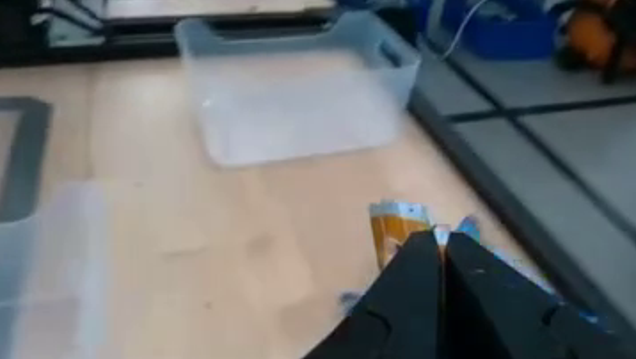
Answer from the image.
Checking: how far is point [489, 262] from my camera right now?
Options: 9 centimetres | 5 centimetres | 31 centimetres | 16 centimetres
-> 9 centimetres
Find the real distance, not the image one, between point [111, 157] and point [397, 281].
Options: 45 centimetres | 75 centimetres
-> 45 centimetres
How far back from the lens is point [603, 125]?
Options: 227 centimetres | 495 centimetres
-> 227 centimetres
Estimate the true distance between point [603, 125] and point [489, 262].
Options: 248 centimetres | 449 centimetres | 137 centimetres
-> 248 centimetres
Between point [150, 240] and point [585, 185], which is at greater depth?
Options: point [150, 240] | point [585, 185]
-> point [585, 185]
